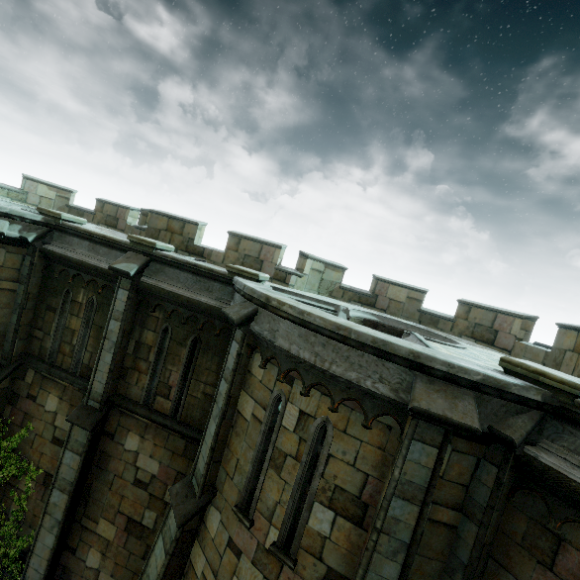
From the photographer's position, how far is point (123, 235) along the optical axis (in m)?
15.1

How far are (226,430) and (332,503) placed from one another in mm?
2669

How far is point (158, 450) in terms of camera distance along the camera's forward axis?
913cm

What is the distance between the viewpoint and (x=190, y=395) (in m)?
9.03

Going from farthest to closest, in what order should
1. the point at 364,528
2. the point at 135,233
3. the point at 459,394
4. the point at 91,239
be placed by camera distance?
the point at 135,233 → the point at 91,239 → the point at 364,528 → the point at 459,394

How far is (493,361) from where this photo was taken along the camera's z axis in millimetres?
7352

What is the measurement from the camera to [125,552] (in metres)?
9.05

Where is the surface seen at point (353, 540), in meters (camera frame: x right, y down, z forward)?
(1.03, 4.06, 5.18)

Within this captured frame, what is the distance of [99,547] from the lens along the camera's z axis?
9.21 metres

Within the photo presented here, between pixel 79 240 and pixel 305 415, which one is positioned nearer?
pixel 305 415

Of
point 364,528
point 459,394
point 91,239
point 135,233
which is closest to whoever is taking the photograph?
point 459,394

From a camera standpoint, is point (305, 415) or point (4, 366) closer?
point (305, 415)

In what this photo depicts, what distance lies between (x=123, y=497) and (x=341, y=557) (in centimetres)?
712

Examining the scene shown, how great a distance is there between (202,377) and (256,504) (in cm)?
380

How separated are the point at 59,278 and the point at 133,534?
7922mm

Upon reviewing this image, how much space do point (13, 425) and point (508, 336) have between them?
1664 cm

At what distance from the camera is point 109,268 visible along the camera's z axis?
28.5 feet

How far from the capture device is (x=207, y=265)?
28.8ft

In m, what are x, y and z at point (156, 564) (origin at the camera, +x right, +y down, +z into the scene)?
(-2.92, 6.03, 7.00)

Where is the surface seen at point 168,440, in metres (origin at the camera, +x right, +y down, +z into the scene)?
(-3.47, 4.32, 9.09)

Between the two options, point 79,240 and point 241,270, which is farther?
point 79,240

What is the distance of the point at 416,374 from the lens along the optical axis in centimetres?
470

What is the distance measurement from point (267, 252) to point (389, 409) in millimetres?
8280
